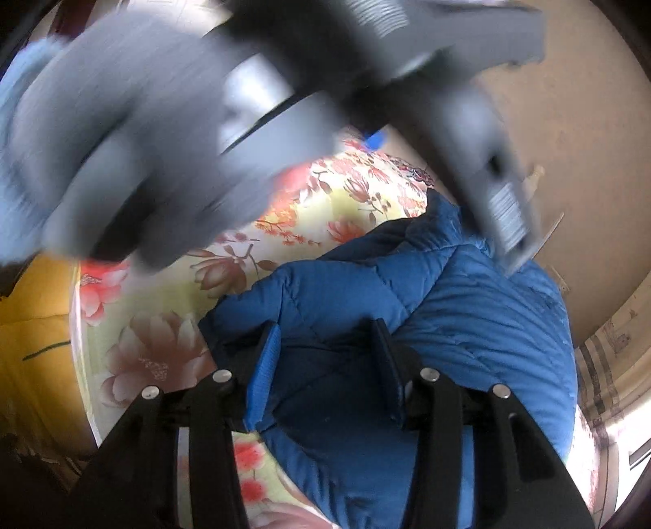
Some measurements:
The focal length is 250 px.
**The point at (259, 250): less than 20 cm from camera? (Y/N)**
N.

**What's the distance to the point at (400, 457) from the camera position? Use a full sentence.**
The distance between the camera and the point at (400, 457) comes out to 9.4 cm.

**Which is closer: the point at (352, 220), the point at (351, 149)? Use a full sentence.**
Between the point at (352, 220) and the point at (351, 149), the one closer to the camera is the point at (352, 220).

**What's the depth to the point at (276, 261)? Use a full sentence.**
The z-distance from the camera to the point at (276, 261) is 27.5 cm.

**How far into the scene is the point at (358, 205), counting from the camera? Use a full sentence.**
The distance from the camera to the point at (358, 205) is 40.5 cm.

